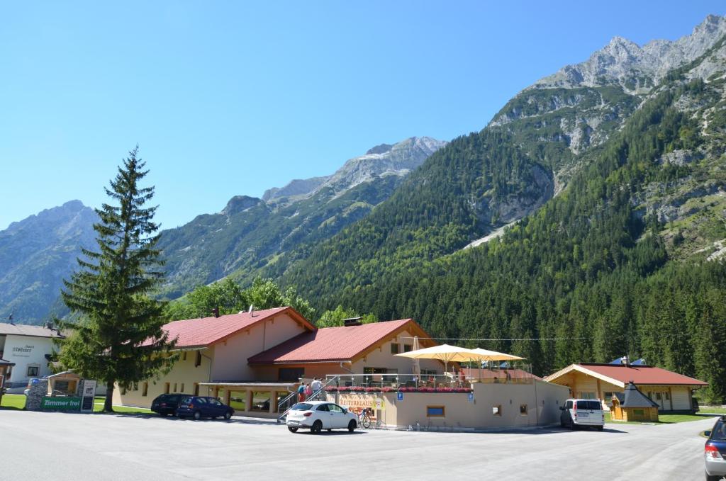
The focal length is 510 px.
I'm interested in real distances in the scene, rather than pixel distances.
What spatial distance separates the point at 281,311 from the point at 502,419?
1944 centimetres

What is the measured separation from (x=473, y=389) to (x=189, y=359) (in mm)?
22774

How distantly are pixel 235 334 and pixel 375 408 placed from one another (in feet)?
46.7

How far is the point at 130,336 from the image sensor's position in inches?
1308

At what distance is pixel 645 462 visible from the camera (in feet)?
53.2

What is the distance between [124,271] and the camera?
34.0 meters

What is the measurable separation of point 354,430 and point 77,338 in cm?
1918

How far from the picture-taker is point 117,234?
3444 cm

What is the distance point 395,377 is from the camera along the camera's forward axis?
92.2 feet

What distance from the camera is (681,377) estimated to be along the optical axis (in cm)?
5453

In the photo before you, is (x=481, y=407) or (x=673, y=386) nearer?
(x=481, y=407)

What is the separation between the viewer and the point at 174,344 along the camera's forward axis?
36000 millimetres

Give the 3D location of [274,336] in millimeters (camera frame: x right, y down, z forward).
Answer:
(-7261, 7811, 41312)

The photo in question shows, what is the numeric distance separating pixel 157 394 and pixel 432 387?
25.2 metres

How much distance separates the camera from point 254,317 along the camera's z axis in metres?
41.8

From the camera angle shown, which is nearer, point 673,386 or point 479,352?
point 479,352

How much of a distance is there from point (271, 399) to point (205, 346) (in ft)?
20.7

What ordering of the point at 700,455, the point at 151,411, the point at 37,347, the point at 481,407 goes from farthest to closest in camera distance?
the point at 37,347 > the point at 151,411 > the point at 481,407 > the point at 700,455

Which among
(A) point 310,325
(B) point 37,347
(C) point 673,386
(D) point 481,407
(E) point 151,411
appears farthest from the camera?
(B) point 37,347

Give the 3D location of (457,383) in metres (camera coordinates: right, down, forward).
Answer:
(5.39, 8.16, 28.83)

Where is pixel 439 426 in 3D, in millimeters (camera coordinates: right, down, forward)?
(4210, 10165, 27703)

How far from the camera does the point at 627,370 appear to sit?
5150 centimetres
